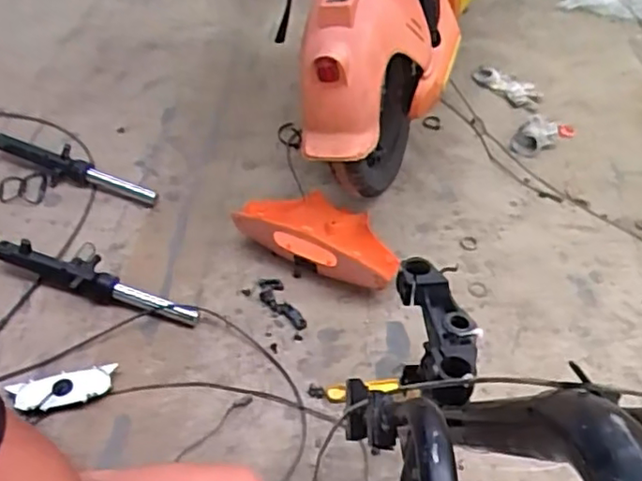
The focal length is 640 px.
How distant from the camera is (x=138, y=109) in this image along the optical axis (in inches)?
50.19

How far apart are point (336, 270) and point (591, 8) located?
46.72 inches

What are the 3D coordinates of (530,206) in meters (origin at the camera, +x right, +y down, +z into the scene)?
(0.401, -0.066, 1.225)

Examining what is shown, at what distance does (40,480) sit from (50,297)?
2.234 feet

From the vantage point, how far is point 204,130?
125.3 centimetres

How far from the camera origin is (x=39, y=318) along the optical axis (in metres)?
0.964

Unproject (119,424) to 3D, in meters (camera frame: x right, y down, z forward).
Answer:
(-0.276, 0.252, 0.874)

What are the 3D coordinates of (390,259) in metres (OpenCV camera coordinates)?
(0.116, 0.032, 1.065)

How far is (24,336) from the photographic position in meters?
0.940

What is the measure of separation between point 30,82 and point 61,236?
15.80 inches

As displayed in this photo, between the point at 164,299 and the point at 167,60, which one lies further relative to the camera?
the point at 167,60

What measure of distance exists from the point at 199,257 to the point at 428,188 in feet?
1.488

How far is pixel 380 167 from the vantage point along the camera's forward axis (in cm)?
112.8

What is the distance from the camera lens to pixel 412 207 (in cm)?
119.4

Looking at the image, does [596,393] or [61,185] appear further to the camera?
[61,185]

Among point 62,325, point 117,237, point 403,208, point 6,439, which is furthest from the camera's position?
point 403,208

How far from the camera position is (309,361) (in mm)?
977

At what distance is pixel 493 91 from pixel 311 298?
0.689 m

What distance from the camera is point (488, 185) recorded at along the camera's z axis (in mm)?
1223

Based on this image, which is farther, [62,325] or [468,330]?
[62,325]

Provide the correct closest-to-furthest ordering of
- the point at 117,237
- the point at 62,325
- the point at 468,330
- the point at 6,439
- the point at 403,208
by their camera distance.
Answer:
the point at 6,439, the point at 468,330, the point at 62,325, the point at 117,237, the point at 403,208

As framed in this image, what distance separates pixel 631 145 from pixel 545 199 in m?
0.266

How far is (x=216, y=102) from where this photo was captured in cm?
126.3
